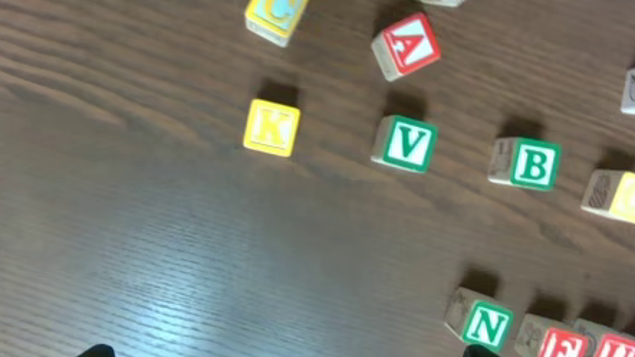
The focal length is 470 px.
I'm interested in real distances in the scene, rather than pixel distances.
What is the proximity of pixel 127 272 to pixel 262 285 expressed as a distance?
0.095 metres

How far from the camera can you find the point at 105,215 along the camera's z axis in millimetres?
309

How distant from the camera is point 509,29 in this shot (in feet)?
1.097

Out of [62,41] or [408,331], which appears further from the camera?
[408,331]

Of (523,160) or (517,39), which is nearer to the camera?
(523,160)

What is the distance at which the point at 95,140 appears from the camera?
0.305 m

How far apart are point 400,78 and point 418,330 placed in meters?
0.180

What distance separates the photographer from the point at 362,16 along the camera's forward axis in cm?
32.2

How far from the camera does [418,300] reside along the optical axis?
0.339 m

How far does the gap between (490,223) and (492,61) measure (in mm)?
113

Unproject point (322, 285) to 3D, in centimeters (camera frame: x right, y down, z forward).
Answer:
(0.3, 7.6, 33.0)

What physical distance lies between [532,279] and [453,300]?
61mm

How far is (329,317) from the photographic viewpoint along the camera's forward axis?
1.089 feet

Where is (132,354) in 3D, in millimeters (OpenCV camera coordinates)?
(-132, 126, 317)

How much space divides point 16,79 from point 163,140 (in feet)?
0.338

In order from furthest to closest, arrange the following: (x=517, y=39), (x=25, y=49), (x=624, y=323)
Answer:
(x=624, y=323) > (x=517, y=39) > (x=25, y=49)

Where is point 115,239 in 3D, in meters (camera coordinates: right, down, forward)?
(-0.139, 0.042, 0.310)

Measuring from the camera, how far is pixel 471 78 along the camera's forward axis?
0.333 m

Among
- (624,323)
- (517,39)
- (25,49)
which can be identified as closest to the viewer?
(25,49)

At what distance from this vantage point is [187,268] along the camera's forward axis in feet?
1.042

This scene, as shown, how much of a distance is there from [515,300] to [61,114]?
34.5 cm

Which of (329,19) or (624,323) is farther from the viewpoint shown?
(624,323)

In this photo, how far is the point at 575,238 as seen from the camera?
350 mm
